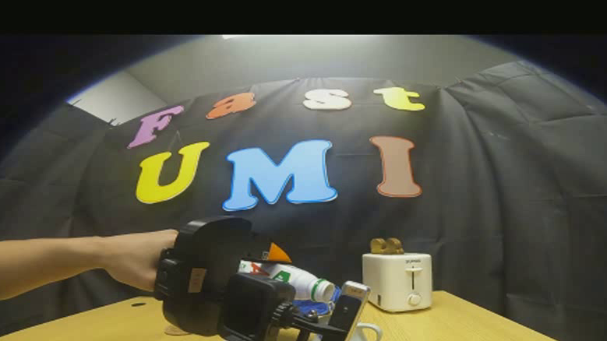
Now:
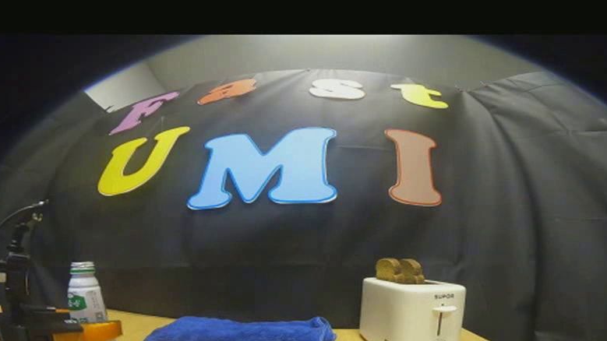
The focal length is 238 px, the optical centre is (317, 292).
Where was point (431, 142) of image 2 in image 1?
[410, 144]
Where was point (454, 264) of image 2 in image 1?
[436, 241]
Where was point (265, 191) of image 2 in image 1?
[283, 195]
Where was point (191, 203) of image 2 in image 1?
[226, 206]
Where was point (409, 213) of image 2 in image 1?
[396, 203]
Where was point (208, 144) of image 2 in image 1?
[229, 157]
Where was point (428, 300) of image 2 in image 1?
[402, 264]
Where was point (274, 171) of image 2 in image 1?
[288, 179]
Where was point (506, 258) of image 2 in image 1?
[480, 234]
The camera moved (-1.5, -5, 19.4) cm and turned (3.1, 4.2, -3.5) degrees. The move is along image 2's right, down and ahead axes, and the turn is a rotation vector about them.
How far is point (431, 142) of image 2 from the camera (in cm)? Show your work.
In image 1: (410, 144)
Lens distortion: too large to triangulate
Depth by eye ≈ 50.4 cm
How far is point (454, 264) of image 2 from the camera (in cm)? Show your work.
In image 1: (436, 241)
Lens distortion: too large to triangulate
Depth by eye ≈ 57.5 cm
